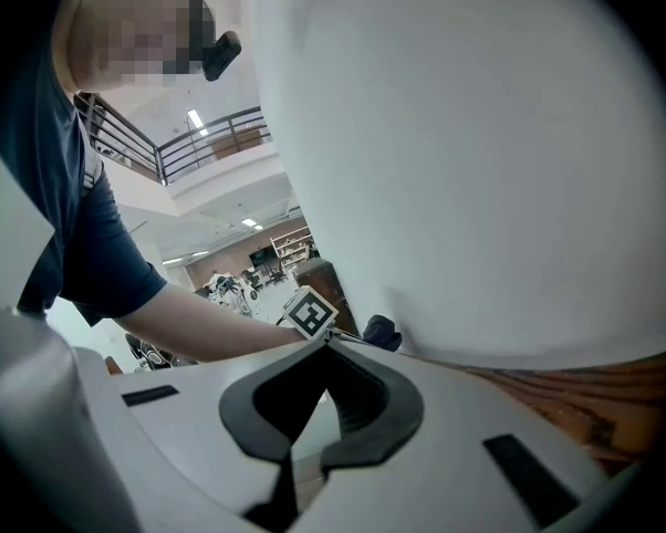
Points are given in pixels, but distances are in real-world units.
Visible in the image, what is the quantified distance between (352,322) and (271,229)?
4152 mm

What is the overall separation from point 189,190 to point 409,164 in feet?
9.303

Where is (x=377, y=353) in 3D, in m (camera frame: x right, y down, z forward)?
(0.025, 0.049, 0.088)

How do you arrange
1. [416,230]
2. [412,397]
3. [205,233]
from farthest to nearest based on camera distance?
1. [205,233]
2. [416,230]
3. [412,397]

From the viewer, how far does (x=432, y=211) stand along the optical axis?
147 millimetres

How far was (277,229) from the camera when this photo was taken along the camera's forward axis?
4.256 meters

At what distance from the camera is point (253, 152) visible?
1.995 meters

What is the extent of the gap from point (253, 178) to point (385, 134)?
101.49 inches

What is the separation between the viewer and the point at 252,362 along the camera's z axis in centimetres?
7.3

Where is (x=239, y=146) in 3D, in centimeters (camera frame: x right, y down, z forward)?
(-149.3, -190.2, 210.1)

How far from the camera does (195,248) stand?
10.871ft

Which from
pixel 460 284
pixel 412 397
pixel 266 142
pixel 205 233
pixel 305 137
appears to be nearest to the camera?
pixel 412 397

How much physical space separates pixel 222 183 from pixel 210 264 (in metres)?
2.700

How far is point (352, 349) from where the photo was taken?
9.3cm

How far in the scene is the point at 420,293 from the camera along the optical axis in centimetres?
21.8

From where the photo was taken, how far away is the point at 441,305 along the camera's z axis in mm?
186

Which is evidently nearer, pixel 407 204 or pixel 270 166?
pixel 407 204

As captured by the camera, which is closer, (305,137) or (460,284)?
(460,284)

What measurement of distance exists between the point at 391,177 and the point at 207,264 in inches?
193.04

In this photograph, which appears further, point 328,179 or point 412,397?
point 328,179

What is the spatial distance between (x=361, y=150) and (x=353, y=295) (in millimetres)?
429

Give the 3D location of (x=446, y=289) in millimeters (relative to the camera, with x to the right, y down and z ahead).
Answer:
(130, 27, 170)

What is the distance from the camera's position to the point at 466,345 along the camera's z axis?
0.163 metres
